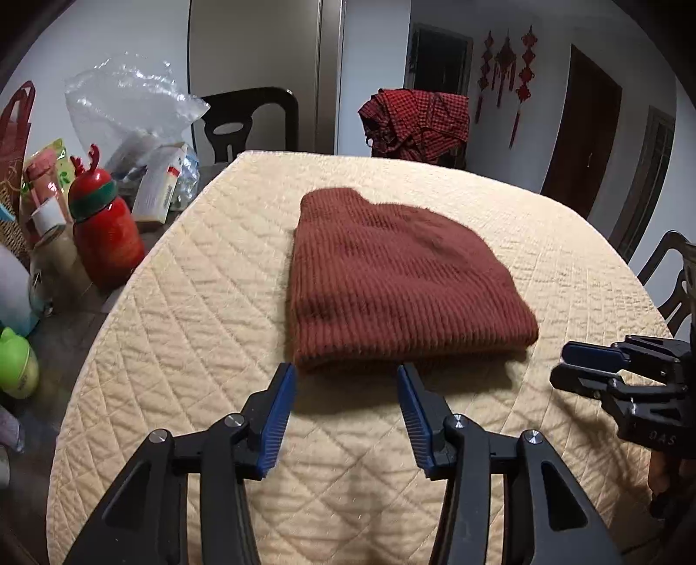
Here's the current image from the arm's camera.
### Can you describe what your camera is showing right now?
A folded reddish-brown ribbed knit item lies on a cream quilted surface in front of black gripper jaws with blue pads, with bottles and bags at the left and chairs and doors behind.

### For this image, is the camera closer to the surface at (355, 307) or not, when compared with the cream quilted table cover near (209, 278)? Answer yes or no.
yes

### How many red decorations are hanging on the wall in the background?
Three decorations

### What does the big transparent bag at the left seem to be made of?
It seems to be made of thin clear plastic.

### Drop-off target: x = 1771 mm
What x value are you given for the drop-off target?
The drop-off target's x value is 1771 mm.

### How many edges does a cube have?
A cube has twelve edges.

